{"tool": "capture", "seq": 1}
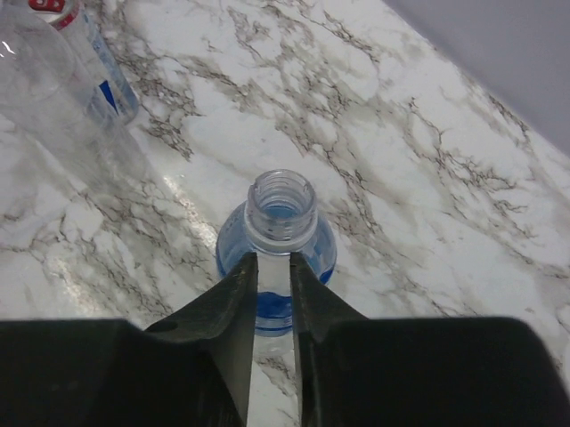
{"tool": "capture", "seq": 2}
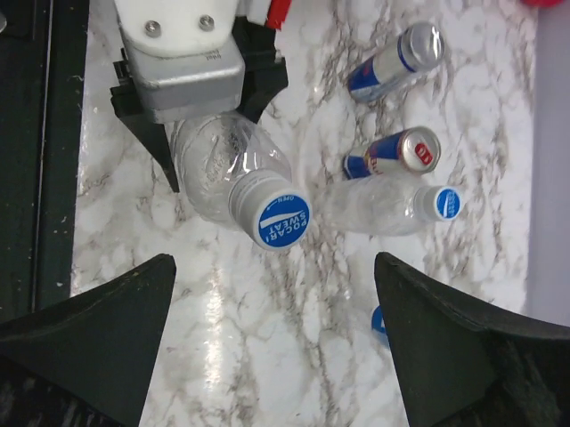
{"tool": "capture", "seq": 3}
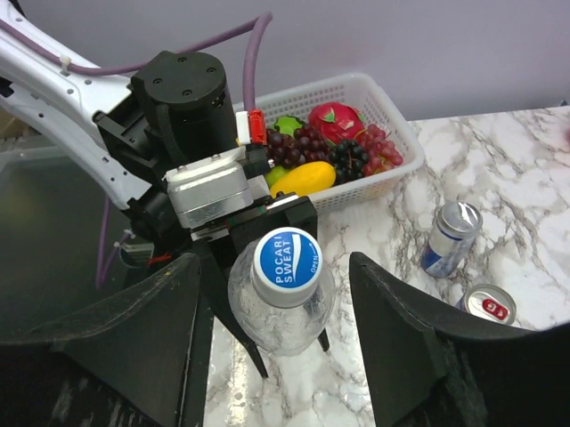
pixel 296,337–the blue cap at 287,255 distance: 0.058 m
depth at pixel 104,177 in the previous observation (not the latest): 0.391 m
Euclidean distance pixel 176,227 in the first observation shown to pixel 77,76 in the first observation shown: 0.155 m
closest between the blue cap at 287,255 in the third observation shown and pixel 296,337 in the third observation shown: the blue cap at 287,255 in the third observation shown
